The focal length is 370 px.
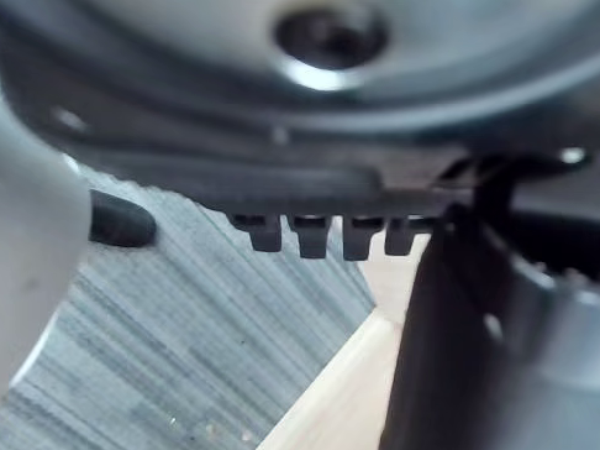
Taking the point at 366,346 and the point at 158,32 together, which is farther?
the point at 366,346

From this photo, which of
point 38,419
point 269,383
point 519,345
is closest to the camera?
point 519,345

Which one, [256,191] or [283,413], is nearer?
[256,191]

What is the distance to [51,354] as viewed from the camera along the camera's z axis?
0.55 meters

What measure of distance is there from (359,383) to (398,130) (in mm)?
726

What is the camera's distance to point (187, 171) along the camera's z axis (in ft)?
0.22

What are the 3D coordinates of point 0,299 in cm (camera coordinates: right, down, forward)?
(-10.5, 2.7, 13.9)

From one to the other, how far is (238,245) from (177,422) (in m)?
0.32

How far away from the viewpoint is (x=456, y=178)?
6.3 centimetres

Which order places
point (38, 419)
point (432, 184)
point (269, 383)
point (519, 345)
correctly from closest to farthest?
1. point (519, 345)
2. point (432, 184)
3. point (38, 419)
4. point (269, 383)

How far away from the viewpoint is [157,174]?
0.237ft

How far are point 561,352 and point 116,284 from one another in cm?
62.6

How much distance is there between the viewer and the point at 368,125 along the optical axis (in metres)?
0.06

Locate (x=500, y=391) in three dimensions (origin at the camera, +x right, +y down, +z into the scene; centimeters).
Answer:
(2.5, 2.1, 4.2)

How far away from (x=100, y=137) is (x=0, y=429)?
67.4 cm

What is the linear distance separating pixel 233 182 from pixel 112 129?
0.02 metres

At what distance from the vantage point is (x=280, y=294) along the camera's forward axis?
685 mm

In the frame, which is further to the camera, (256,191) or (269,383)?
(269,383)

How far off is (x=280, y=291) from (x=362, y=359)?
210 millimetres

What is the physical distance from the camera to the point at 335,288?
0.73 m

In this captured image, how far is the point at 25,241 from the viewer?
14.8 cm

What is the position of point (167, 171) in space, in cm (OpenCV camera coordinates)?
(-2.3, -0.9, 7.0)

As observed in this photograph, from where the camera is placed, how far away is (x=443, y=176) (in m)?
0.06
